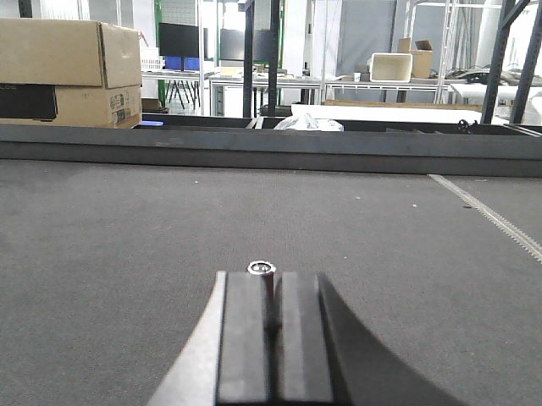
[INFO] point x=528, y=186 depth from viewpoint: 82.6 centimetres.
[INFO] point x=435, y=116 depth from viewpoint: 221.5 centimetres.
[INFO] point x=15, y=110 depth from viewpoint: 91.2 centimetres.
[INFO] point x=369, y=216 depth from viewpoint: 65.2 centimetres.
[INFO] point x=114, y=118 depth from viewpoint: 96.4 centimetres.
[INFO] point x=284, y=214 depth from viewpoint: 65.0 centimetres.
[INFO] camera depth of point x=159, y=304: 40.8 centimetres.
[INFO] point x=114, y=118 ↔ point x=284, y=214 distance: 53.4 centimetres.
